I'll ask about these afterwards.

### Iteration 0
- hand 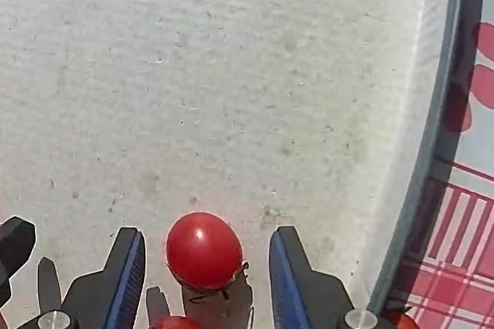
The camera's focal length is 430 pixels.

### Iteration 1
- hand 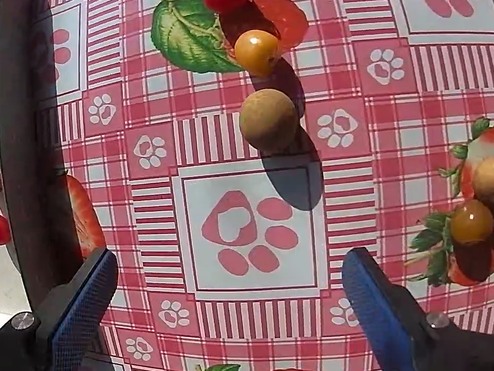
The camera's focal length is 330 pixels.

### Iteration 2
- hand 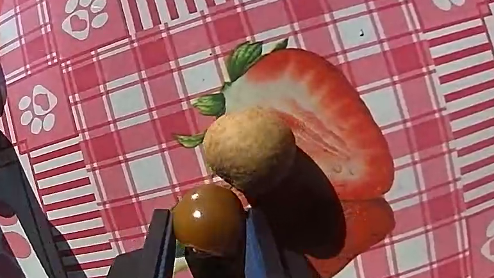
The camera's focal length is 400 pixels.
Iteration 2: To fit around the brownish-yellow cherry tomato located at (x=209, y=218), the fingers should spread 0.8 inches.
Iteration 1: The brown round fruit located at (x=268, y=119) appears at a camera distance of 5.4 inches.
